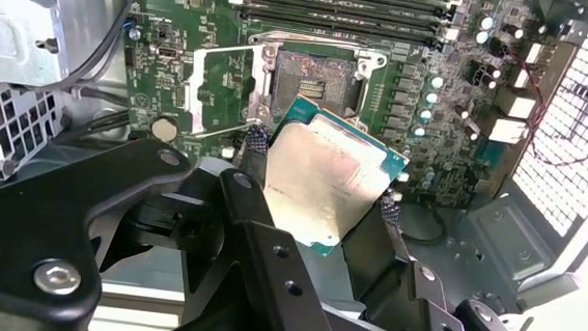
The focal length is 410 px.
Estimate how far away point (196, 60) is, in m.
0.260
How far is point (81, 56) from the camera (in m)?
0.321
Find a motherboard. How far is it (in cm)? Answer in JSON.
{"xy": [399, 50], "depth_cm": 29.9}
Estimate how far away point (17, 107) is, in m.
0.286
